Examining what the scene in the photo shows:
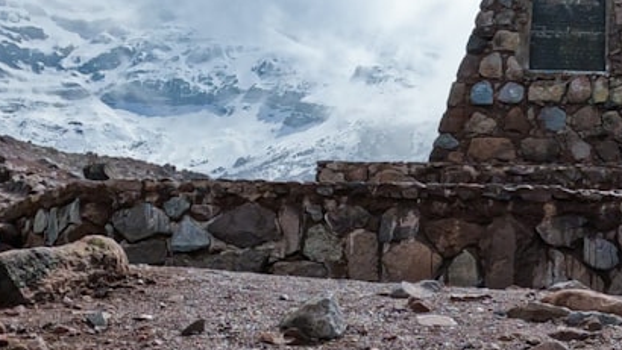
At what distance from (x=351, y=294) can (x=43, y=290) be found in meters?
1.26

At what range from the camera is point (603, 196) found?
595 cm

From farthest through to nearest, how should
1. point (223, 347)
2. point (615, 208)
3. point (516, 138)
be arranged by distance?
point (516, 138) > point (615, 208) > point (223, 347)

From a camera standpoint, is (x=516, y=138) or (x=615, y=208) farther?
(x=516, y=138)

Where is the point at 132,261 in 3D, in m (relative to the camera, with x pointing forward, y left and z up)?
(6.87, 1.13, -0.56)

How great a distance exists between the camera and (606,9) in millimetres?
11086

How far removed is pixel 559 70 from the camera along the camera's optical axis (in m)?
10.9

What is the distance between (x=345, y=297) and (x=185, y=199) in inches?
107

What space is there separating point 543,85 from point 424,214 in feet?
16.4

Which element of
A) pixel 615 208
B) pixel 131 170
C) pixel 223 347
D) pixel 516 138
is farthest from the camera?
pixel 131 170

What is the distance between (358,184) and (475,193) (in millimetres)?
792

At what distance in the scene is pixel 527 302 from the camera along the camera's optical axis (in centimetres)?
423

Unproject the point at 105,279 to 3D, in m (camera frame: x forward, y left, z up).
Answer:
(4.47, 0.84, -0.44)

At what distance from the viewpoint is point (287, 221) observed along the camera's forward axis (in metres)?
6.66

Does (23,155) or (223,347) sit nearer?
(223,347)

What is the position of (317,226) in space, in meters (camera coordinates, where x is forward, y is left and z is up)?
(6.59, -0.05, -0.33)

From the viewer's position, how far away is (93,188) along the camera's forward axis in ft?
23.5

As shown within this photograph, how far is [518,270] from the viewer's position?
19.8ft

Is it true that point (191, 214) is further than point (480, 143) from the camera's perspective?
No

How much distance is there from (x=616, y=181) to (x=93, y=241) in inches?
176

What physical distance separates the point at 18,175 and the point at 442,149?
18.0 feet

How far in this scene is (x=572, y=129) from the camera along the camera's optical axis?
10560 millimetres

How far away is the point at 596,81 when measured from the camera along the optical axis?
35.0 ft
